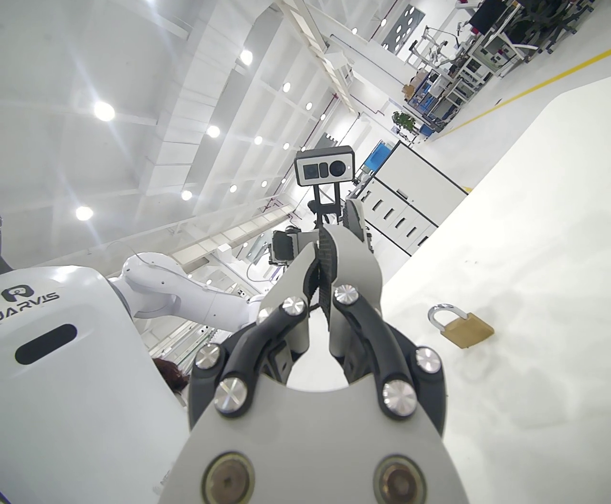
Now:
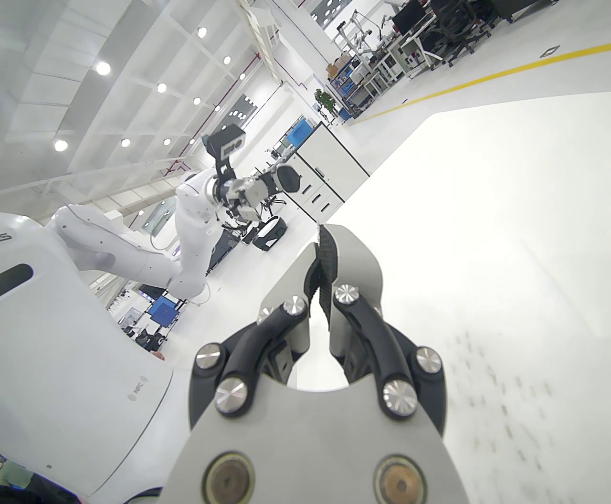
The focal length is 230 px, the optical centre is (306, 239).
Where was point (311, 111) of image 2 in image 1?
[390, 135]
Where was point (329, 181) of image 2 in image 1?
[413, 203]
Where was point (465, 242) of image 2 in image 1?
out of view
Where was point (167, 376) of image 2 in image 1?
hidden
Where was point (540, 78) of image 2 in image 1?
out of view
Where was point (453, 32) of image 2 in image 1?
[546, 15]
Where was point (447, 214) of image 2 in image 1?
out of view
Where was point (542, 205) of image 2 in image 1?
out of view
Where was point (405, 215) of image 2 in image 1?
[555, 254]
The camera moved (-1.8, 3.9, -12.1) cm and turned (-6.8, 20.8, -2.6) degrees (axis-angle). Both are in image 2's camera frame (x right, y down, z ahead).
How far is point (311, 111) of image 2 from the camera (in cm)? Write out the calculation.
Match in image 1: (390, 135)
Lens distortion: small
Without the rotation = (390, 135) rotated by (6.8, -20.8, 2.6) degrees = (310, 110)
Shift in x = 310 - 311 = -1 px, too small to triangulate
Depth by eye ≈ 596.5 cm
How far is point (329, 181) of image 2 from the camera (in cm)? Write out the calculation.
Match in image 1: (413, 203)
Lens distortion: small
Without the rotation = (413, 203) rotated by (6.8, -20.8, 2.6) degrees = (326, 182)
Shift in x = 326 - 329 = -3 px, too small to triangulate
Depth by eye ≈ 238.6 cm
